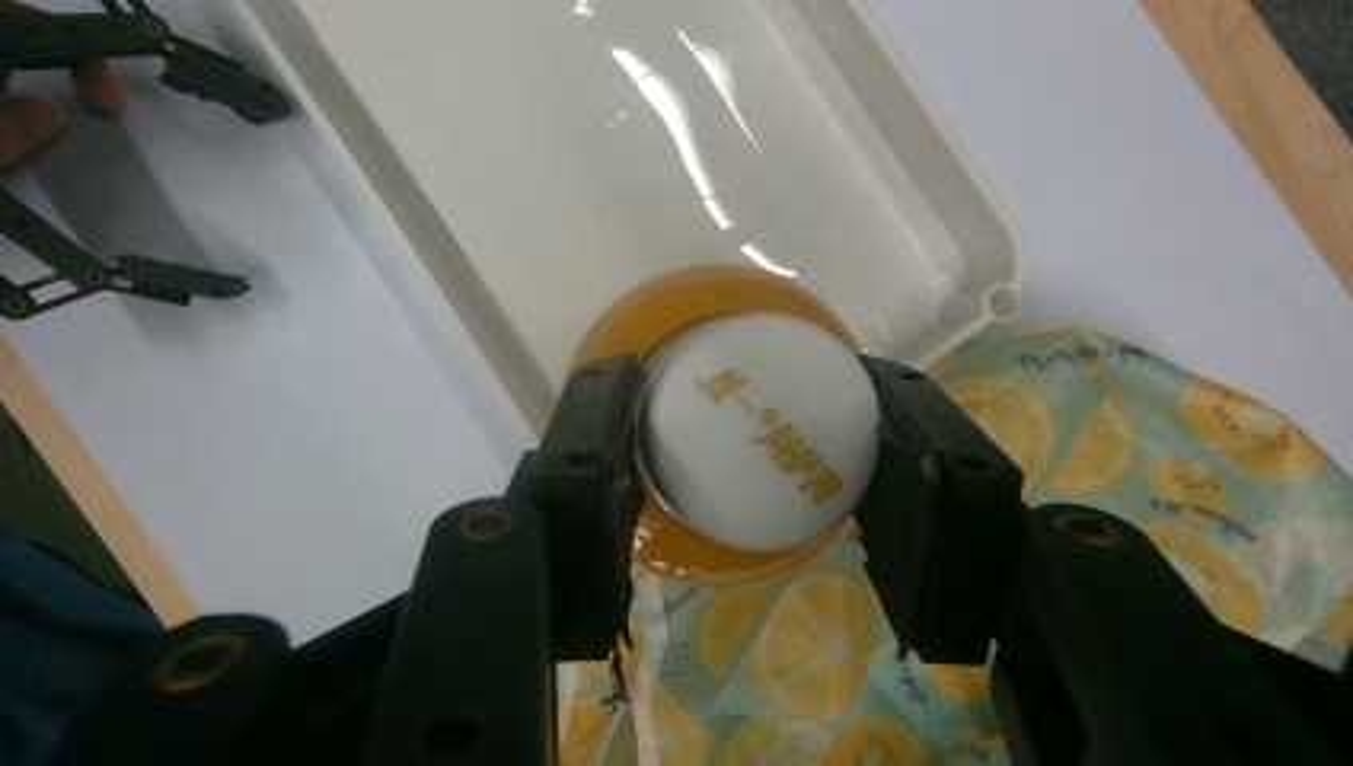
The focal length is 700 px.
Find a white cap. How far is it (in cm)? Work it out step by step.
Pixel: (757, 432)
Endpoints: (761, 314), (761, 550)
Apparent span = 550 − 314 = 236 px
True span ≈ 3.2 cm
Depth = focal length × true span / apparent span = 700 × 3.2 / 236 = 9.5 cm
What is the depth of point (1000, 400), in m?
0.244
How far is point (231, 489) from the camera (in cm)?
27.8
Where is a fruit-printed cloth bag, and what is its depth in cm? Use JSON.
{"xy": [773, 678], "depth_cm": 21.2}
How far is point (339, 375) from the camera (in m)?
0.285
